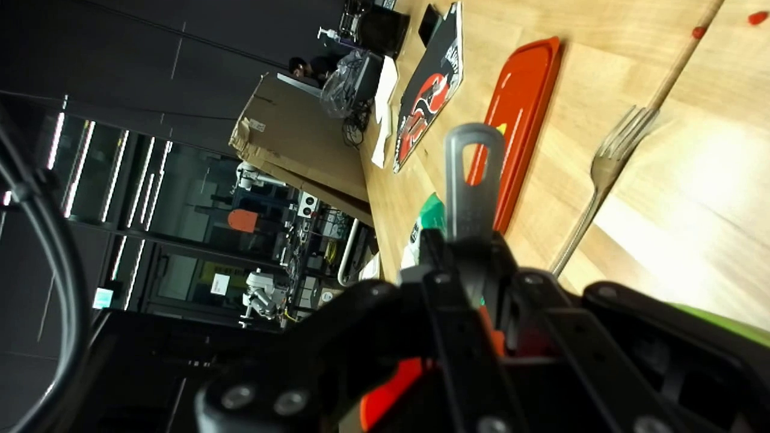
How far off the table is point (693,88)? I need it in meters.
approximately 0.000 m

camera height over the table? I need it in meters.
approximately 0.257 m

